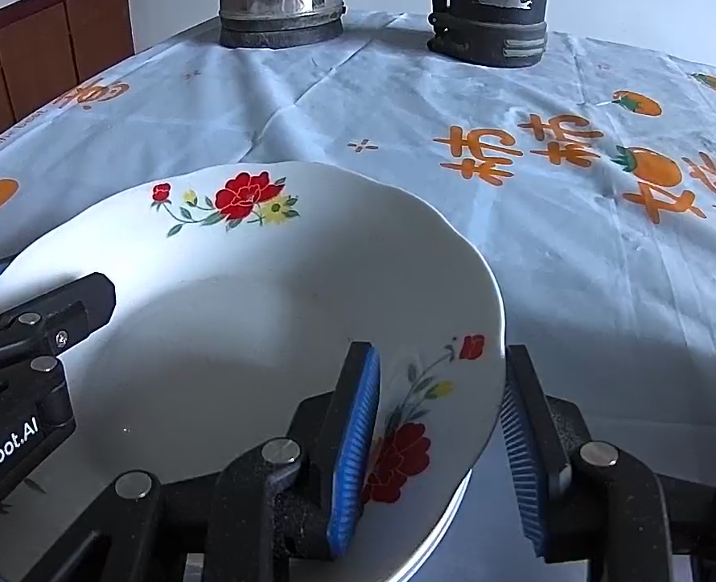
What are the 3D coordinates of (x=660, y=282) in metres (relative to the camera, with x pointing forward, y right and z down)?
(0.219, 0.153, -0.001)

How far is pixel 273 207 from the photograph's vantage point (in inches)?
7.45

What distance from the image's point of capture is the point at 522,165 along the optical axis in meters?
0.306

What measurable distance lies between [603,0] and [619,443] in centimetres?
175.3

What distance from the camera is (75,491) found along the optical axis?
0.125m

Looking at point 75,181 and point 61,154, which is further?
point 61,154

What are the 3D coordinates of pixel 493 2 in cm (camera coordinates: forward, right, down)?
(42.1, 12.9, -28.8)

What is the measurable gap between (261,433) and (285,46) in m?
0.490

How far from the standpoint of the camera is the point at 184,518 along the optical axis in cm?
7.3

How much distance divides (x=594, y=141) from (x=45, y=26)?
2.177 metres

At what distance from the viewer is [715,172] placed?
303 mm

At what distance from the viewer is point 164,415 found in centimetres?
15.3

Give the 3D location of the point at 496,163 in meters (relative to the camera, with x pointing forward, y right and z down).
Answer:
(0.306, 0.090, -0.083)

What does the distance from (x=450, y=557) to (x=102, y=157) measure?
1.125 ft

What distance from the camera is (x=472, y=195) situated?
279 mm

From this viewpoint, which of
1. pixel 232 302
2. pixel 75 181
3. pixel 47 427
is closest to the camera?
pixel 47 427

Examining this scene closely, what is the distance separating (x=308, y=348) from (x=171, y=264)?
70mm

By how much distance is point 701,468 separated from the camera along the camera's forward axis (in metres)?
0.144

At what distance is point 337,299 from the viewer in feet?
0.563

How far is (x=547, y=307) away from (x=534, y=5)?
0.379 meters

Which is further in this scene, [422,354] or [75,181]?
[75,181]

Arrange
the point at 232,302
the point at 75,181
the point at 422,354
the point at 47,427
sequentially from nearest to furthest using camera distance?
the point at 47,427
the point at 422,354
the point at 232,302
the point at 75,181

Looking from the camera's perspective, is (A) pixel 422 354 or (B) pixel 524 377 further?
(A) pixel 422 354
